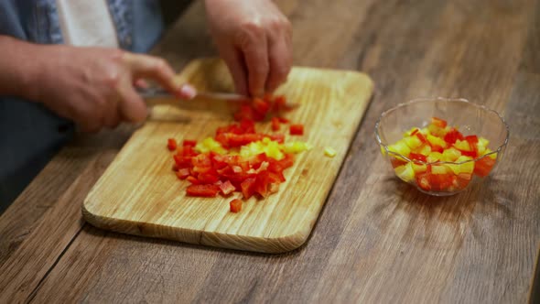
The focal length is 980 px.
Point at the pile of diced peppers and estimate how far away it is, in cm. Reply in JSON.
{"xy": [239, 155], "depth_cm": 101.2}
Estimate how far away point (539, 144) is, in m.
1.01
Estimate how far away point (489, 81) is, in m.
1.12
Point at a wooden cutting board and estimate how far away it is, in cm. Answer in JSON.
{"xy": [211, 219], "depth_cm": 93.4}
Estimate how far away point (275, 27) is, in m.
1.09
